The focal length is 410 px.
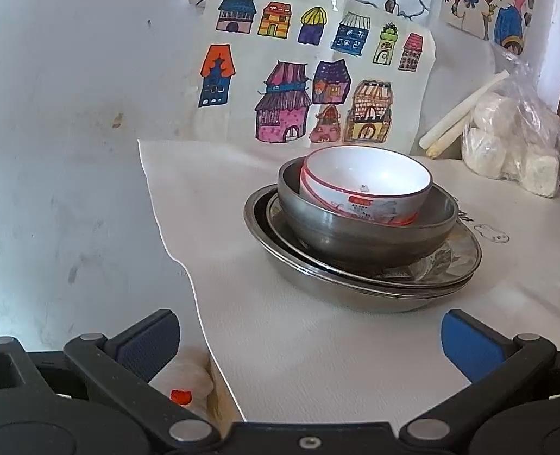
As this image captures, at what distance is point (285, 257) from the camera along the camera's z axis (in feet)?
0.73

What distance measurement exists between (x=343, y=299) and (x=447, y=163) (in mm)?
497

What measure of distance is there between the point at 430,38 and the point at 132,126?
461 millimetres

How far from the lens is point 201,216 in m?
0.33

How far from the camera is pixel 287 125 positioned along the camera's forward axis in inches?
21.35

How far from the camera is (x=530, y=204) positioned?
0.52 metres

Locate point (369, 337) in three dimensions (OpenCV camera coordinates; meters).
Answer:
(0.049, 0.062, 0.217)

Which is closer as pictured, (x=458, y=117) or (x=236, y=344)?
(x=236, y=344)

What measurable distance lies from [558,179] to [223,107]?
54.5 cm

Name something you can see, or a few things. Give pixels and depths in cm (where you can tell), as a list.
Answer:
- dark metal bowl (360, 230): 22.8 cm
- steel plate (360, 295): 22.3 cm
- white ceramic bowl (369, 181)

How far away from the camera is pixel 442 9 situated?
1.792 ft

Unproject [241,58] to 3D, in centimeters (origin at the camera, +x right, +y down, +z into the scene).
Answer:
(-5.0, -20.8, 47.4)

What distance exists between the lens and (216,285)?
239 mm

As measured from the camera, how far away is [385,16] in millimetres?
518

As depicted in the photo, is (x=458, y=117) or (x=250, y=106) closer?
(x=250, y=106)

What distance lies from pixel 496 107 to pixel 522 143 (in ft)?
0.24

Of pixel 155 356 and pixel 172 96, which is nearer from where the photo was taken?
pixel 155 356

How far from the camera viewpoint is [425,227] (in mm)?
228
